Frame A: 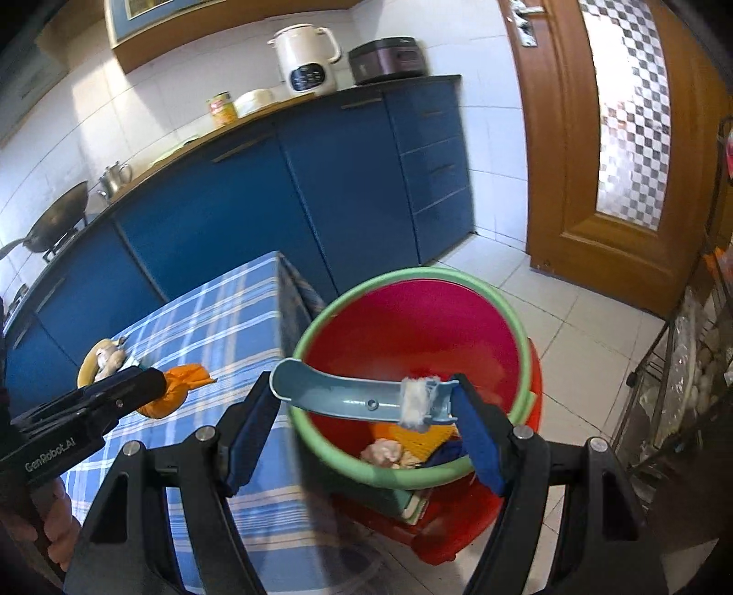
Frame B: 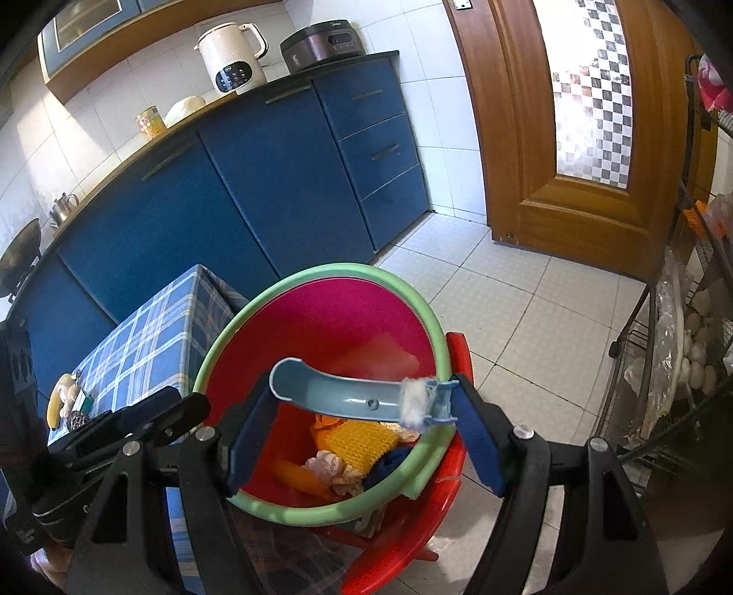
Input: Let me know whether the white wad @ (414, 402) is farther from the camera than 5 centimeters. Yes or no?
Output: yes
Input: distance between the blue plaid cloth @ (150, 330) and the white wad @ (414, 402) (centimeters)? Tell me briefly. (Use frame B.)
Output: Just about 39.9 centimeters.
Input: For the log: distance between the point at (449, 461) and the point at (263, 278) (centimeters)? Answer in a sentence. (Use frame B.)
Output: It's about 76.5 centimeters.
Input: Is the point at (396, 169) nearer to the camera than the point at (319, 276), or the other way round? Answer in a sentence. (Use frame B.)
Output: Pretty sure it's the point at (319, 276).
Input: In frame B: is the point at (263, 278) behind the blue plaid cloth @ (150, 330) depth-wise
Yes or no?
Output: yes
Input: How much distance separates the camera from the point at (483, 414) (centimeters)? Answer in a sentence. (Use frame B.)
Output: It's roughly 8.3 centimeters from the lens.
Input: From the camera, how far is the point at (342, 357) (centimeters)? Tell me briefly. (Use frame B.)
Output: 36.0 centimeters, roughly.
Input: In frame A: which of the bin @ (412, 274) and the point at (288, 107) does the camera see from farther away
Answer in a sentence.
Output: That's the point at (288, 107).
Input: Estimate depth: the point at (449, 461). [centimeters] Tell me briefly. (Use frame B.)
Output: Approximately 17.7 centimeters.
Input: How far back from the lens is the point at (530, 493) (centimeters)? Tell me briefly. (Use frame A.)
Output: Roughly 4.6 centimeters from the viewpoint.
